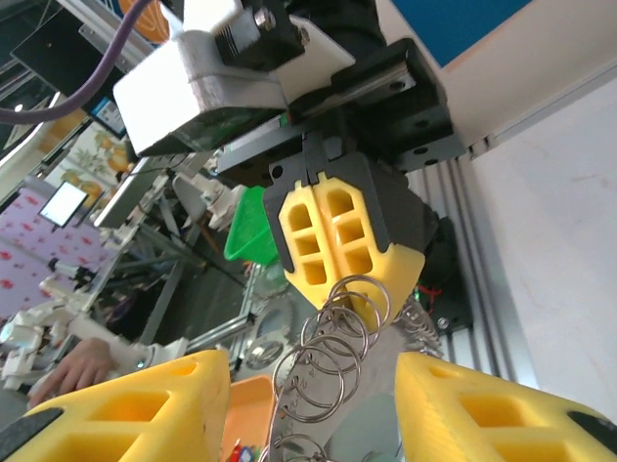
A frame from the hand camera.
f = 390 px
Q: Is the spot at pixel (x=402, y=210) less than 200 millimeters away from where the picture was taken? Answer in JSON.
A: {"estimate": true}
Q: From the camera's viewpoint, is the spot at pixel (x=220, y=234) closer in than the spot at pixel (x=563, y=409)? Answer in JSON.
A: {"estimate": false}
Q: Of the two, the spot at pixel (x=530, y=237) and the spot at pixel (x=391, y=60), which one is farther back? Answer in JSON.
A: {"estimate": "spot at pixel (x=530, y=237)"}
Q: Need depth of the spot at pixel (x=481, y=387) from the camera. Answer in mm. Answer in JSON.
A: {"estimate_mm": 72}
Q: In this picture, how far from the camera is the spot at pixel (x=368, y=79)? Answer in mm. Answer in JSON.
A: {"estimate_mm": 146}
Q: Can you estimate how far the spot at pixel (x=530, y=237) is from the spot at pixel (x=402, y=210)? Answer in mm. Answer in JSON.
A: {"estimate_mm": 419}
